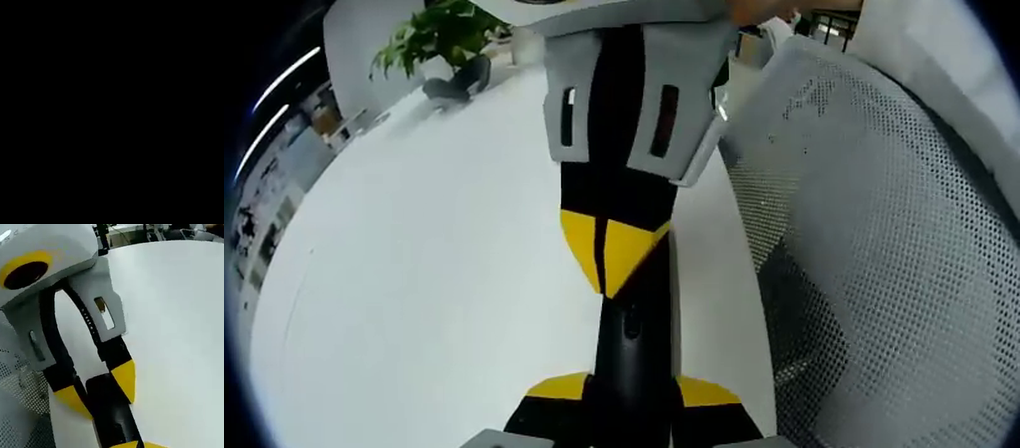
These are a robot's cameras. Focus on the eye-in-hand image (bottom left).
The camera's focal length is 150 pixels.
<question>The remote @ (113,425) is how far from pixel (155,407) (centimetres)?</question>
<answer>Roughly 4.7 cm.</answer>
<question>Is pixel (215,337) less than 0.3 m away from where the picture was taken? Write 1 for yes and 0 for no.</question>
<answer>1</answer>
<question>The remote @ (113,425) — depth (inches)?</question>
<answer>It's about 5.0 in away.</answer>
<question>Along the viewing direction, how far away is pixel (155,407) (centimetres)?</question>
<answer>I'd say 13.4 cm.</answer>
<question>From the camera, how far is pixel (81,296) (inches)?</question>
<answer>Roughly 4.5 in from the viewpoint.</answer>
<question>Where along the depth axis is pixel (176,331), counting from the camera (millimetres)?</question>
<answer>195 mm.</answer>
